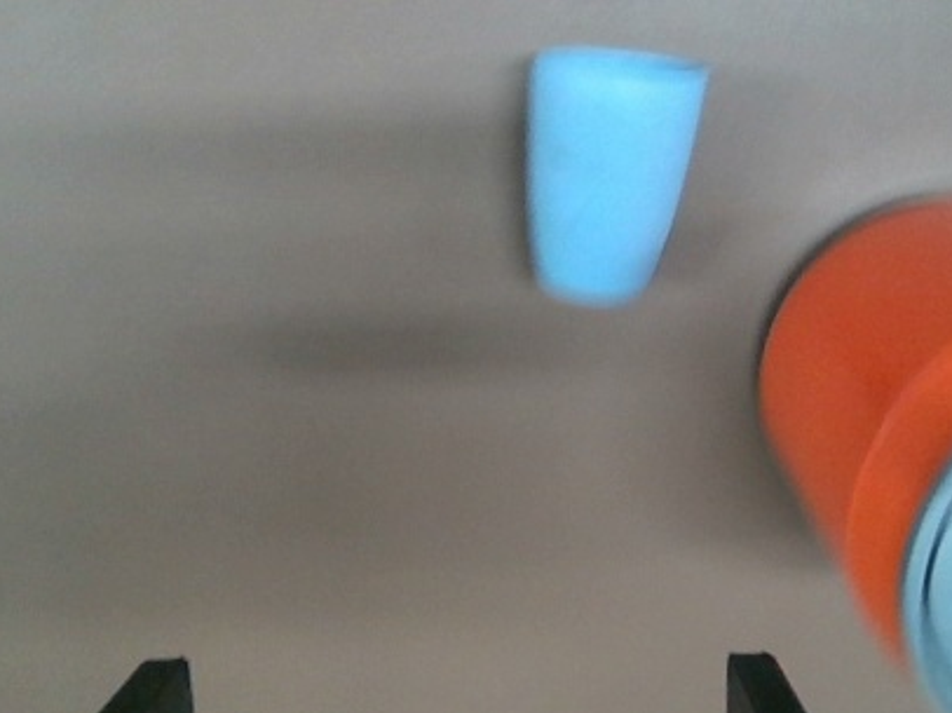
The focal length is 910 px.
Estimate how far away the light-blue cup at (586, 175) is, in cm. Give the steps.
Real size ≈ 7.0 cm
Opposite edges: (527, 169), (681, 186)
Size in the image = √((681 − 527)² + (186 − 169)²) = 155 px
Distance = focal length × real size ÷ size in the image = 910 × 7.0 ÷ 155 = 41.1 cm
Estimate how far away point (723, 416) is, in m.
0.486
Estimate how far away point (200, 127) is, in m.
0.453
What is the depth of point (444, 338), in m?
0.481
